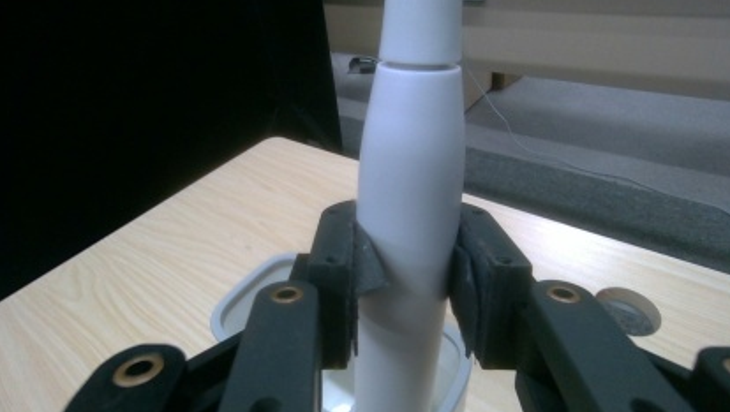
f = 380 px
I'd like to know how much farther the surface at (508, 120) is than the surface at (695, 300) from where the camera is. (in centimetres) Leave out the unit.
142.9

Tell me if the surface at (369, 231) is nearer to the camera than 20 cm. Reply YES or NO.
YES

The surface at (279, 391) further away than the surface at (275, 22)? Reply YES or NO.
NO

